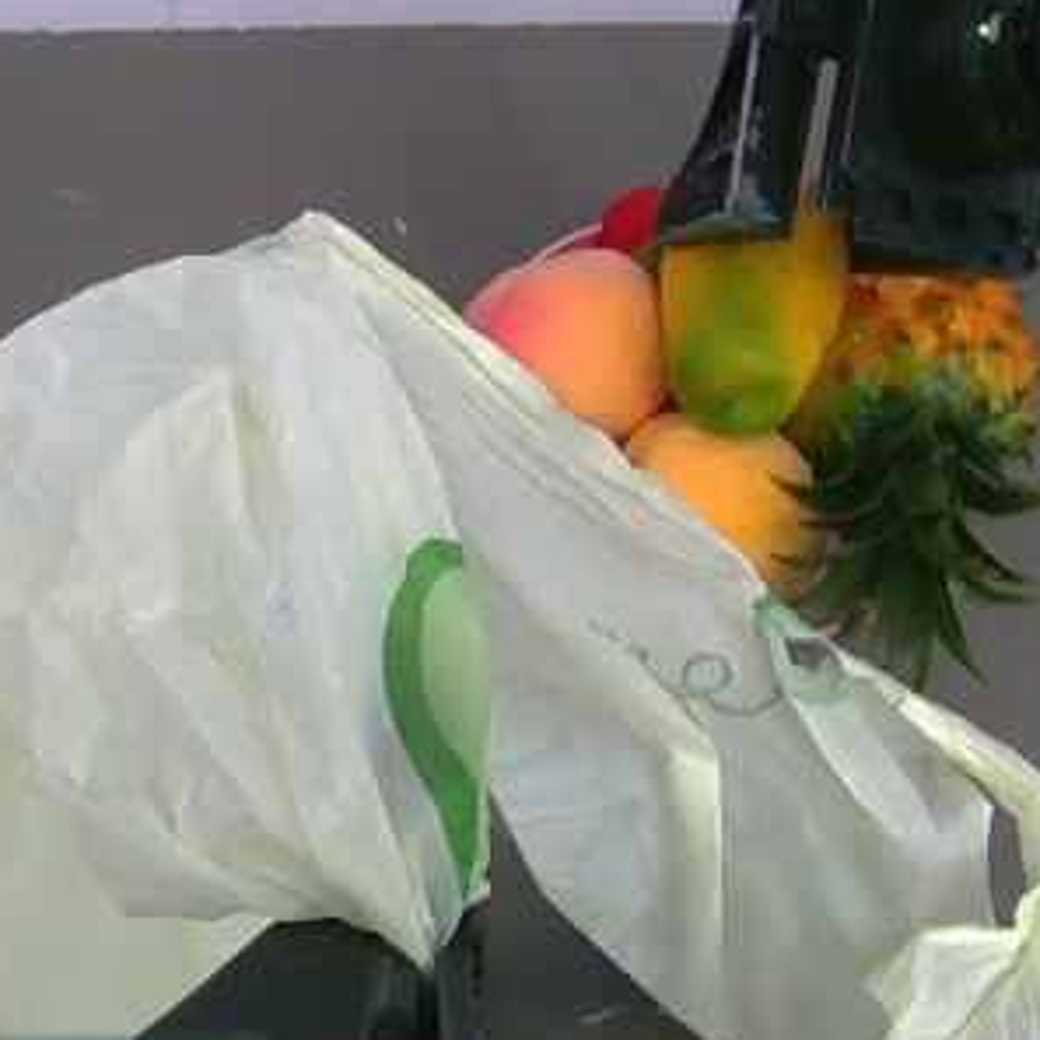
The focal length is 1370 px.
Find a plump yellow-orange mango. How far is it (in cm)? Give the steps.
Position in the image: (751, 323)
Edges: (661, 331), (843, 317)
Size in the image = sqrt((843 - 661)^2 + (331 - 317)^2) = 183 px
True size ≈ 6.0 cm
Distance from the camera = focal length * true size / size in the image = 1370 * 6.0 / 183 = 44.9 cm
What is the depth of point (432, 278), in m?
0.575
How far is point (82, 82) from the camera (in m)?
0.581
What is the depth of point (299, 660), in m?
0.118
